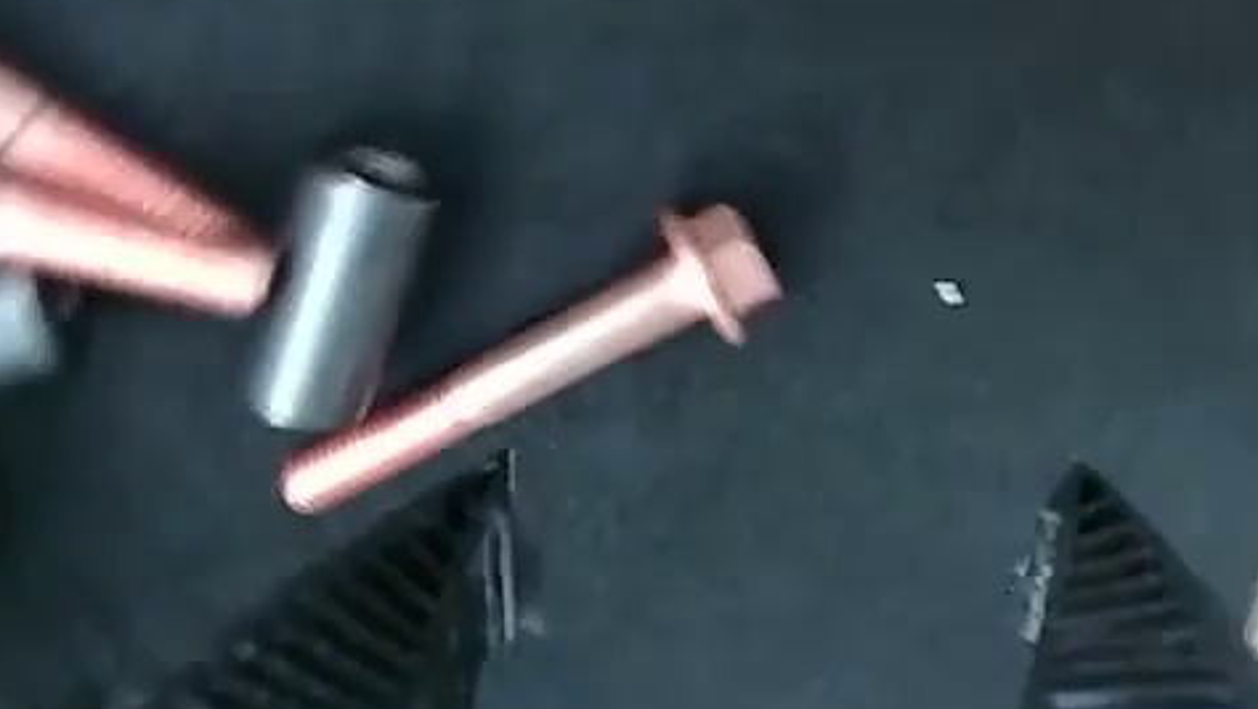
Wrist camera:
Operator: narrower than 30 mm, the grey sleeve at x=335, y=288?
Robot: yes
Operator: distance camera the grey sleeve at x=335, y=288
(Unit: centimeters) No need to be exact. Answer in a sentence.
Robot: In this image, the depth of the grey sleeve at x=335, y=288 is roughly 16 cm.
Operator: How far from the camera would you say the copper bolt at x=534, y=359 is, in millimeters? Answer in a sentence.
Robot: In this image, the depth of the copper bolt at x=534, y=359 is roughly 177 mm.
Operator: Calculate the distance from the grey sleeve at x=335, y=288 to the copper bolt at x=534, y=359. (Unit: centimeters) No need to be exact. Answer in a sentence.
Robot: The real-world distance between the grey sleeve at x=335, y=288 and the copper bolt at x=534, y=359 is approximately 3 cm.
